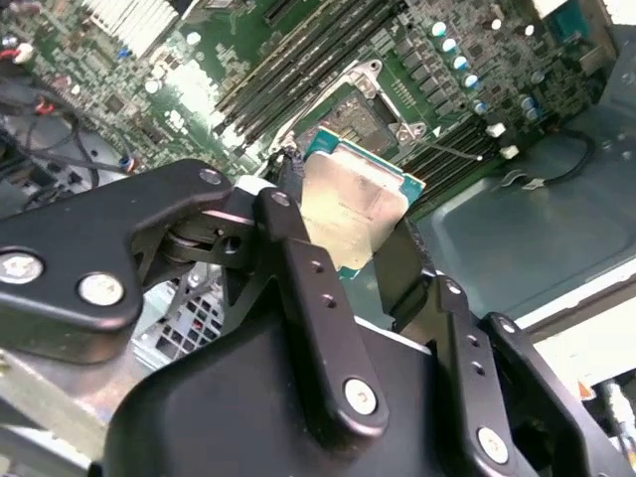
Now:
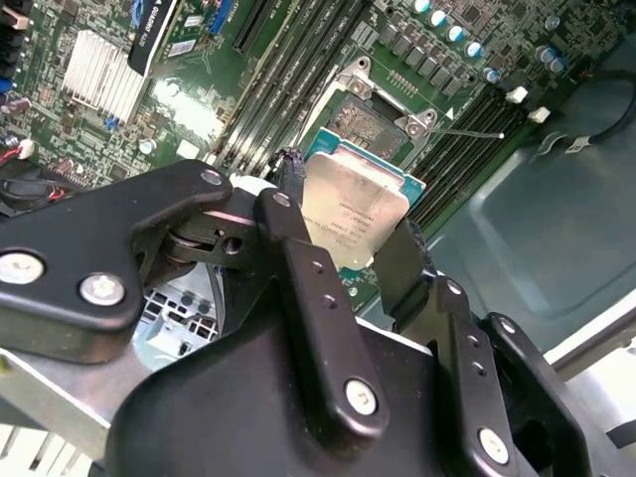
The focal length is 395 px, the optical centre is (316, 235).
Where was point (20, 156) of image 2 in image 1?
[15, 60]
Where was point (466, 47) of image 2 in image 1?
[465, 77]
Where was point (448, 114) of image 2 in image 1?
[435, 131]
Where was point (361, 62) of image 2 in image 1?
[373, 64]
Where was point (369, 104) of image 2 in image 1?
[370, 104]
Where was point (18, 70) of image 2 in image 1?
out of view
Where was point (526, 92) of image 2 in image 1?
[504, 129]
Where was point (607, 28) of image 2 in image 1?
[577, 95]
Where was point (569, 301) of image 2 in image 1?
[502, 306]
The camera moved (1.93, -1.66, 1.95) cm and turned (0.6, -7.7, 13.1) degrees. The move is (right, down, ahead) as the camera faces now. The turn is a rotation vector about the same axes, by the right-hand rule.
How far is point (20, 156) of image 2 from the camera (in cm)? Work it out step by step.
Match in image 1: (15, 60)
Lens distortion: small
Corrected for the turn = (15, 60) rotated by (-0.6, 7.7, -13.1) degrees = (65, 141)
Parallax in x = 65 − 20 = 45 px
Pixels from centre = 65 − 316 = -251 px
Depth = (focal length × move right − pixels from centre × move ahead) ÷ parallax = (395 × 1.93 − (-251) × 1.95) ÷ 45 = (762.35 − (-489.45)) ÷ 45 = 1251.8 ÷ 45 = 27.8 cm
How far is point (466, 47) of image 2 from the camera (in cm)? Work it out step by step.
Match in image 1: (465, 77)
Lens distortion: small
Corrected for the turn = (465, 77) rotated by (-0.6, 7.7, -13.1) degrees = (485, 36)
Parallax in x = 485 − 466 = 19 px
Pixels from centre = 485 − 316 = 169 px
Depth = (focal length × move right − pixels from centre × move ahead) ÷ parallax = (395 × 1.93 − 169 × 1.95) ÷ 19 = (762.35 − 329.55) ÷ 19 = 432.8 ÷ 19 = 22.8 cm
